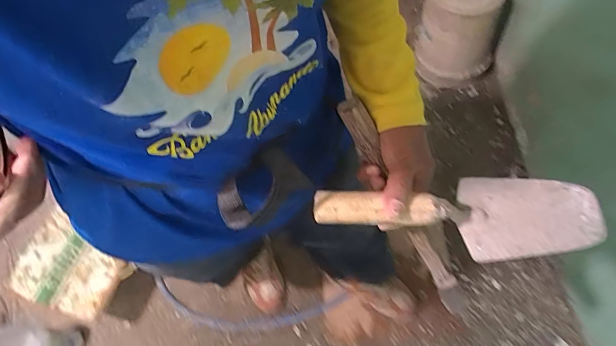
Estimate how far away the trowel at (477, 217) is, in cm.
40.6
